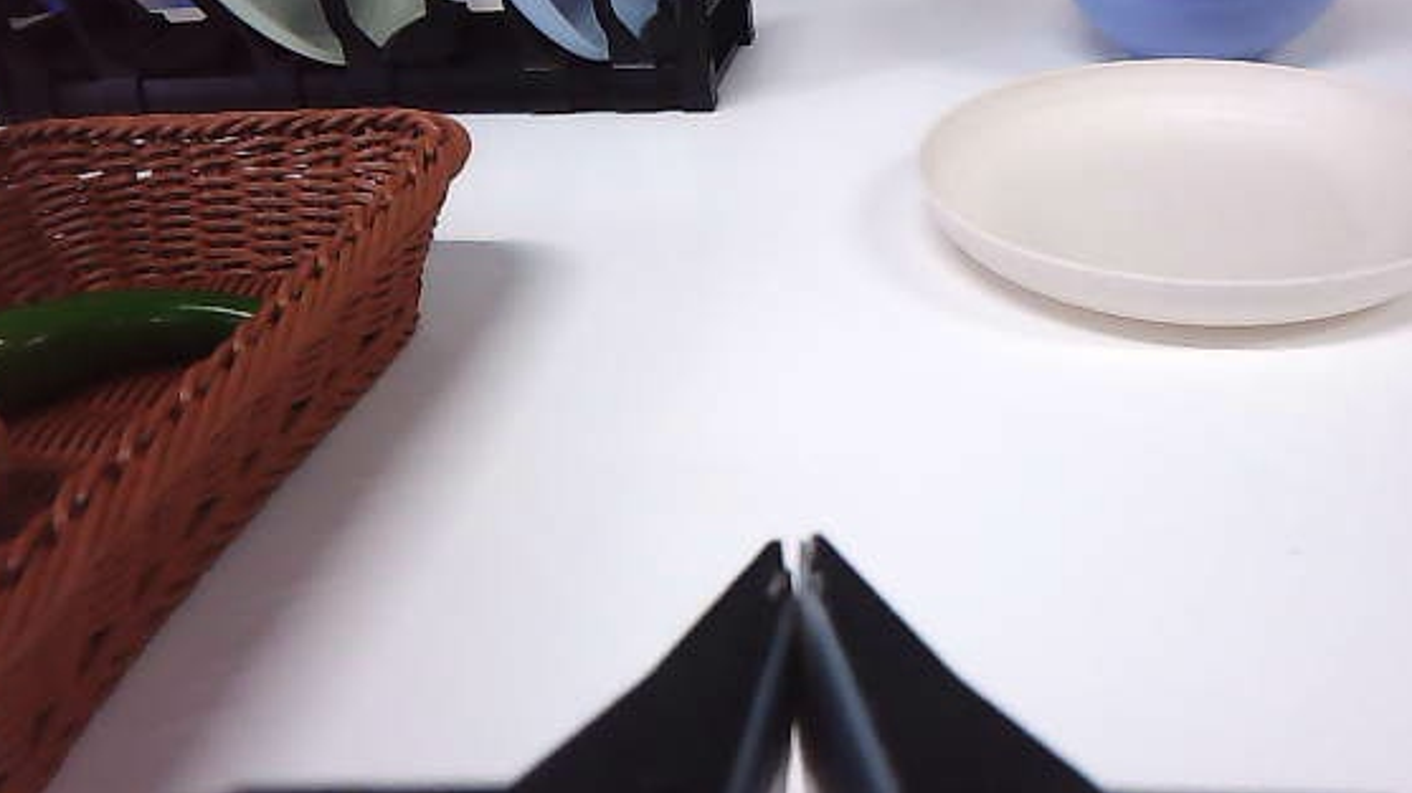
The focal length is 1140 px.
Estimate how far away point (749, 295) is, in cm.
41.5
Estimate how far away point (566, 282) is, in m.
0.434
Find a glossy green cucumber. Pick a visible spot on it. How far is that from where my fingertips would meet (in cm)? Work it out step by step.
Where the fingertips would meet: pixel (807, 623), depth ≈ 12.3 cm
Glossy green cucumber: pixel (95, 345), depth ≈ 34.8 cm
Ahead = object depth - fingertip depth = 34.8 - 12.3 = 22.5 cm
Right of the fingertips ≈ -21.4 cm
Down from the fingertips ≈ -3.1 cm
Straight-line distance = √(ahead² + right² + down²) = √(22.5² + (-21.4)² + (-3.1)²) = 31.2 cm
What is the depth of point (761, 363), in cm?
37.4
